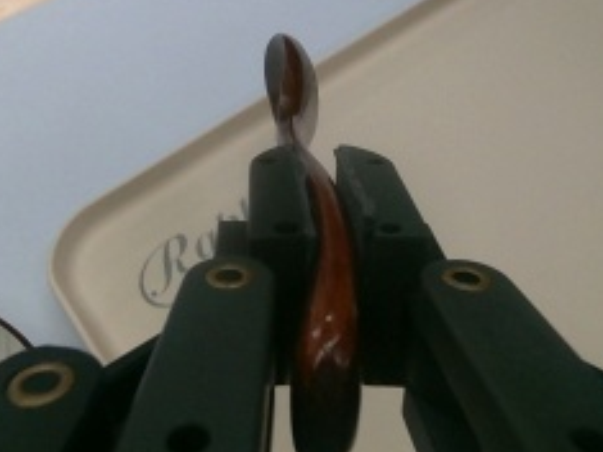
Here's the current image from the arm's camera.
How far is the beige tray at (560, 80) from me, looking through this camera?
30.0 centimetres
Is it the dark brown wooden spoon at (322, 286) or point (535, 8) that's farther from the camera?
point (535, 8)
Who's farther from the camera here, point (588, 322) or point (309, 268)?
point (588, 322)
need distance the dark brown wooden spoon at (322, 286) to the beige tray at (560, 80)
26.8 centimetres
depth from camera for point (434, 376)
7.8 centimetres
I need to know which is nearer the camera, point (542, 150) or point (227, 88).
point (542, 150)
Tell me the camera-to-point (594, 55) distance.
31.1 centimetres
